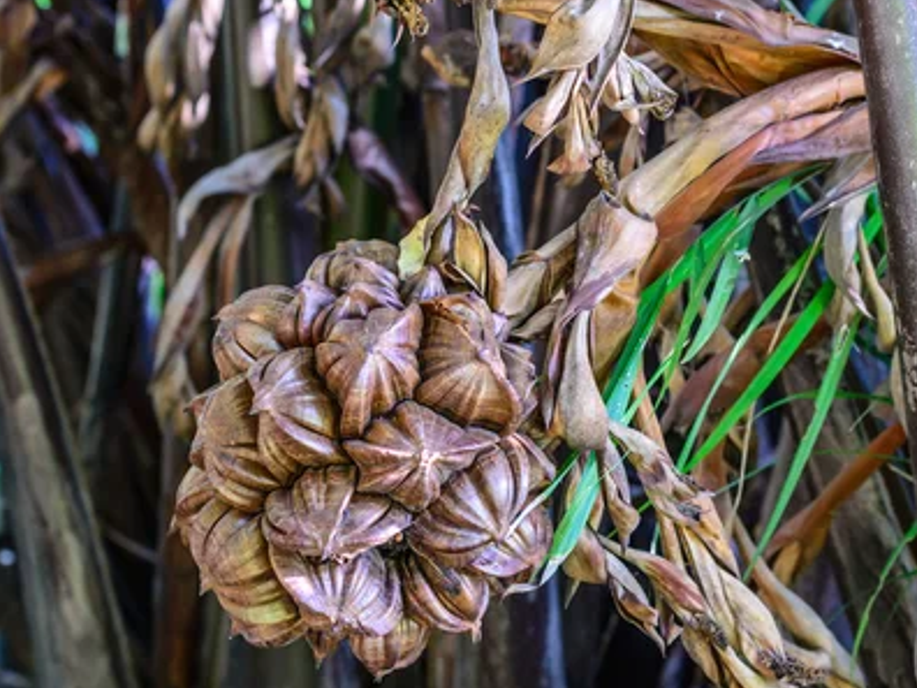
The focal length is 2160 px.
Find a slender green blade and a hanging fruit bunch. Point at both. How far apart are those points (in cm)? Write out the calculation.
Slender green blade: at (813, 429), depth ≈ 160.6 cm
Hanging fruit bunch: at (364, 457), depth ≈ 132.3 cm
Difference across the image ≈ 30.5 cm
Depth difference = 160.6 − 132.3 = 28.3 cm
Straight-line distance = √(difference across the image² + depth difference²) = √(30.5² + 28.3²) = 41.6 cm
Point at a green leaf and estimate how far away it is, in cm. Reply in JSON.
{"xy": [637, 348], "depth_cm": 150.5}
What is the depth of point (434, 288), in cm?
136.6
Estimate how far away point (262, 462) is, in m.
1.345
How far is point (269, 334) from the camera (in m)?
1.386
